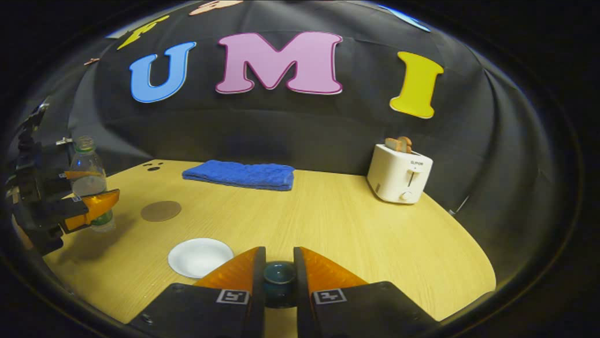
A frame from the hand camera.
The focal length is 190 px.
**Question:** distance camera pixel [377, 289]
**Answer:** Approximately 0.068 m.

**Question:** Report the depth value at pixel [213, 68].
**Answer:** Approximately 0.485 m.

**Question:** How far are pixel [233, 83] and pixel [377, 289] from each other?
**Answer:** Approximately 0.625 m.

